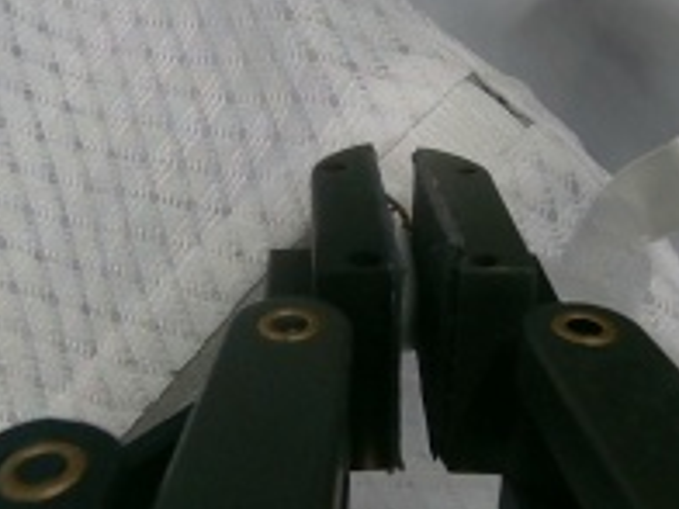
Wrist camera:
Operator: Would you say the spot at (653, 77) is behind the spot at (136, 396), depth-wise, from the camera's view? Write 1 for yes and 0 for no.
Robot: 1
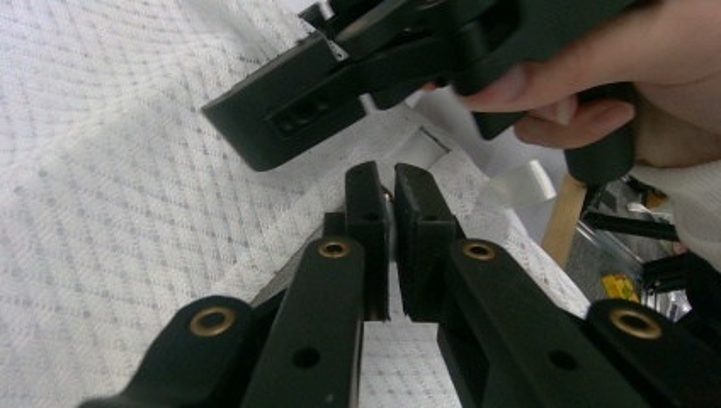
Operator: Would you say the spot at (313, 164) is behind the spot at (667, 330), depth-wise, from the camera's view? Write 1 for yes and 0 for no.
Robot: 1
